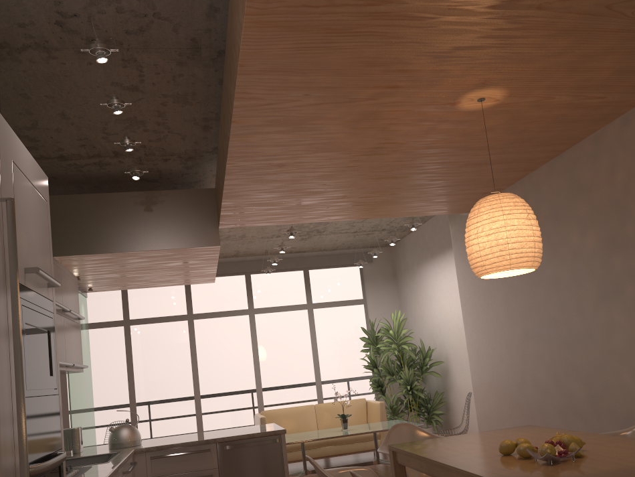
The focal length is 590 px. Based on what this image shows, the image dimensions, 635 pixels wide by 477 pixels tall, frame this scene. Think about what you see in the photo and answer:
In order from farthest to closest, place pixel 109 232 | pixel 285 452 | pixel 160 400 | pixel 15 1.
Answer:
pixel 160 400 > pixel 109 232 > pixel 285 452 > pixel 15 1

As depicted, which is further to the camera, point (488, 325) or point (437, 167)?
point (488, 325)

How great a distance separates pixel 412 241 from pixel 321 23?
737 centimetres

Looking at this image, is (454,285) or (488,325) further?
(454,285)

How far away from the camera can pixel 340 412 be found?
8621 mm

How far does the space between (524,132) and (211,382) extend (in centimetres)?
700

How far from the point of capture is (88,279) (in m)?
6.57

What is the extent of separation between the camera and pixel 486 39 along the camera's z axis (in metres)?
2.89

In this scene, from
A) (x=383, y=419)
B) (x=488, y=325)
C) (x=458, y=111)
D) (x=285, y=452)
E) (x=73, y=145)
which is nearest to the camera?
(x=458, y=111)

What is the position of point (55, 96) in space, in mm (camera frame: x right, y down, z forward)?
(-1794, -968, 4170)

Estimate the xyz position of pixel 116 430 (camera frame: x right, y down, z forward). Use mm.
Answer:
(-1631, 1551, 4657)

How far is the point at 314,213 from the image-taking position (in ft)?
18.3

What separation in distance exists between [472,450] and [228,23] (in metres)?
2.63

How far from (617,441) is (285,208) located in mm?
3250

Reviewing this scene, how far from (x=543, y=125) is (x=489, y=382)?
2912 millimetres

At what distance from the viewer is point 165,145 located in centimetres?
519

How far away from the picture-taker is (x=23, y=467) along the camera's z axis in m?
1.64

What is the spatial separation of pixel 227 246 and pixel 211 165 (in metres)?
3.62

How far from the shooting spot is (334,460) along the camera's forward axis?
8.40 m

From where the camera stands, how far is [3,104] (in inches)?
165

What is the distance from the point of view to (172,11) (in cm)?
342

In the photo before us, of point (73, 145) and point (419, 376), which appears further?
point (419, 376)

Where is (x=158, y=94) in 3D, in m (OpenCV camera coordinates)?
(-1.12, -1.01, 4.31)
